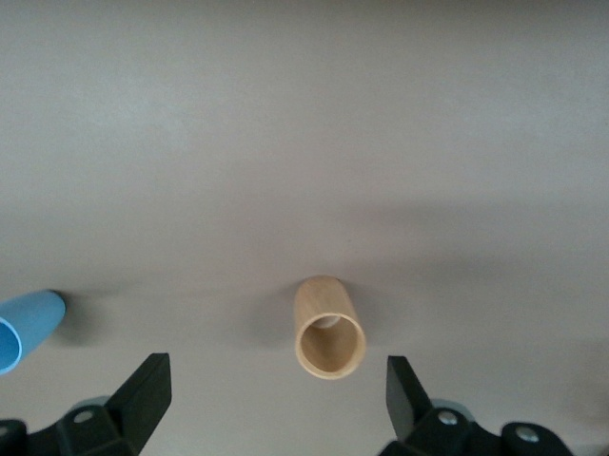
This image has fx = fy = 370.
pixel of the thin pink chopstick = not in the image
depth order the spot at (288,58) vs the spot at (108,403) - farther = the spot at (288,58)
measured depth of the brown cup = 516 mm
